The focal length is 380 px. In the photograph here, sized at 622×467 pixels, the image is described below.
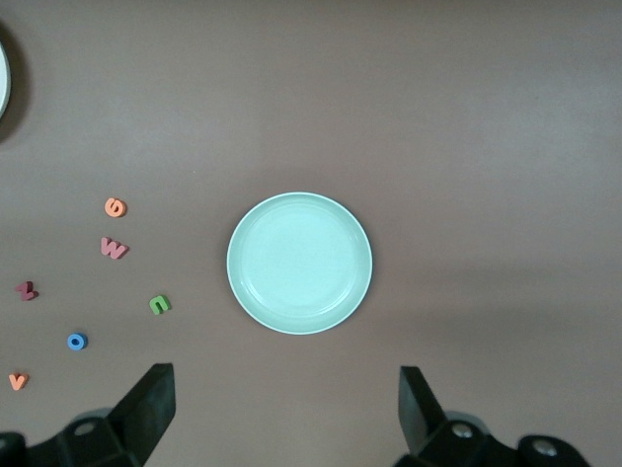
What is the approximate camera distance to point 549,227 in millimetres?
529

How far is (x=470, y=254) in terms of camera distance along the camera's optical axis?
1.763ft

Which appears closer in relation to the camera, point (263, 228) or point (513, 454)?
point (513, 454)

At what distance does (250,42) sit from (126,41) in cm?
16.8

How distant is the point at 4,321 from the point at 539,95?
83.3 centimetres

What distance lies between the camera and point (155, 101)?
52.6 cm

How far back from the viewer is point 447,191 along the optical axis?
528 mm

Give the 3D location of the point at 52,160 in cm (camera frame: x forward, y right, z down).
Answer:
(54.0, -36.5, -10.3)

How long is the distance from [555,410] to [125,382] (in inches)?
25.51

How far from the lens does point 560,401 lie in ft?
1.832

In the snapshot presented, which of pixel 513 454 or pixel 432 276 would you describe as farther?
pixel 432 276

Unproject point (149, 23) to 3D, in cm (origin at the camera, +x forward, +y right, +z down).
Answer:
(51.3, -21.7, -28.3)

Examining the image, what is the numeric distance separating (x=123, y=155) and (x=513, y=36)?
1.818 feet

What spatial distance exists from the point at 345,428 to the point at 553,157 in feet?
1.620

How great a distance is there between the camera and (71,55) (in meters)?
0.522

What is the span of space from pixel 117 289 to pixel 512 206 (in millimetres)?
578

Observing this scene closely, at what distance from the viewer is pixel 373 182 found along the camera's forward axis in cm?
53.0

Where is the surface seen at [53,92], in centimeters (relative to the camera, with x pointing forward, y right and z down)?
(52.8, -35.5, -19.5)

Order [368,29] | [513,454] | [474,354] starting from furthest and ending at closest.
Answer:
[474,354], [368,29], [513,454]

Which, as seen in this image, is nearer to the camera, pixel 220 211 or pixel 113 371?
pixel 220 211

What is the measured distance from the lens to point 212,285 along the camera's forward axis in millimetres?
555

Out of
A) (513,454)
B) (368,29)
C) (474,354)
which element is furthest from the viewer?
(474,354)

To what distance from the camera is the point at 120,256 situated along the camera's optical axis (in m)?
0.553
